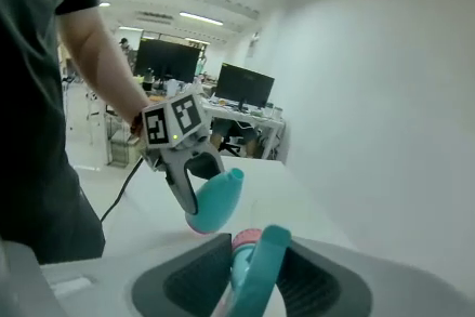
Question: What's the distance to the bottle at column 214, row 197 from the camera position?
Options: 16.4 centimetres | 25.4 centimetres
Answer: 25.4 centimetres

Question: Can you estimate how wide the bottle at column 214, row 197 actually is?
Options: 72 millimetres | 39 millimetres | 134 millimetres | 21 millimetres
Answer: 72 millimetres

